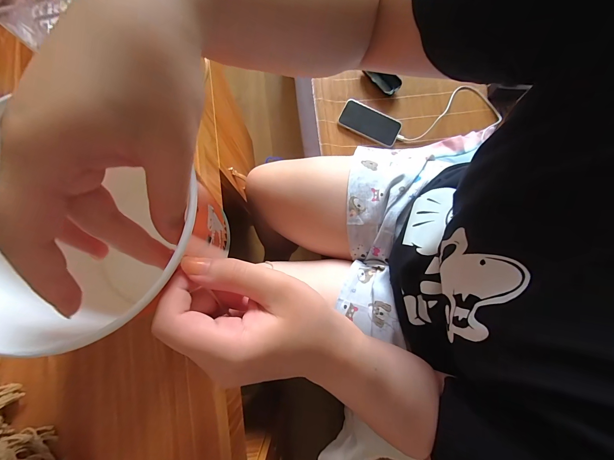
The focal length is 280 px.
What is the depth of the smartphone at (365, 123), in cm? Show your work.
Edges: (342, 110), (397, 137)
Real span across the line of sight ≈ 15.2 cm
Span in pixels = √((397 - 342)² + (137 - 110)²) = 61 px
Depth = focal length × real span / span in pixels = 280 × 15.2 / 61 = 69.8 cm
